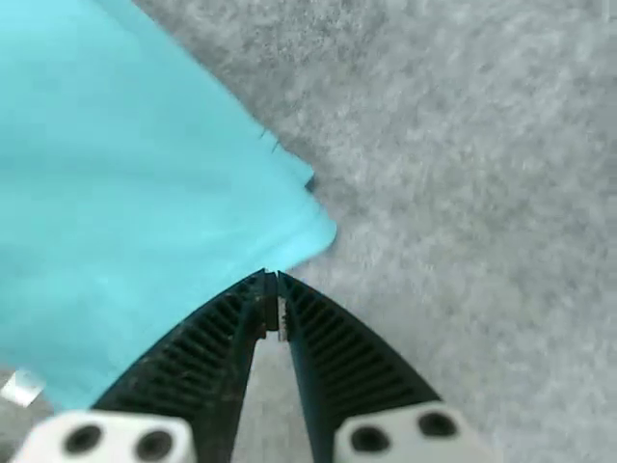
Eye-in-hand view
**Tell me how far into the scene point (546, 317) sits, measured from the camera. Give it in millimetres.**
The depth is 208 mm.

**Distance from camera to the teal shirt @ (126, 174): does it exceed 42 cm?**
Nope

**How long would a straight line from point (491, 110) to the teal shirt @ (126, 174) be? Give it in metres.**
roughly 0.147 m

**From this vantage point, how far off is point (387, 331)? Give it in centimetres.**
21.0 cm.

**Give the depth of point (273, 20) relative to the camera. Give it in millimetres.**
Approximately 160 mm.

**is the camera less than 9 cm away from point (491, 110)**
Nope

